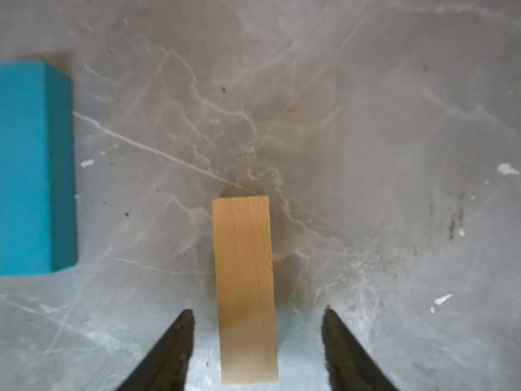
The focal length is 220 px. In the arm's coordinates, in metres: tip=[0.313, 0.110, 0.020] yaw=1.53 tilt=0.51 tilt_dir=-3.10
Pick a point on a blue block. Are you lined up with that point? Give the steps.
Blue block: at (28, 123)
Going straight down, the gripper lands at: (255, 322)
Error right in the image ≈ -0.104 m
Error up in the image ≈ 0.081 m
Image right, in the arm's axes = (cos(yaw), sin(yaw)) = (cos(1.53), sin(1.53)) = (0.041, 0.999)
Image up, in the arm's axes = (-sin(yaw), cos(yaw)) = (-0.999, 0.041)
Move = error right * image right + error up * image up = -0.104 * (0.041, 0.999) + 0.081 * (-0.999, 0.041) = (-0.085, -0.101) m
Goal = tip + move = (0.313, 0.110) + (-0.085, -0.101) = (0.228, 0.009) m
Length of the move = sqrt((-0.085)^2 + (-0.101)^2) = 0.132 m
Lined up (within 0.02 m)? 0.132 >= 0.02, so no
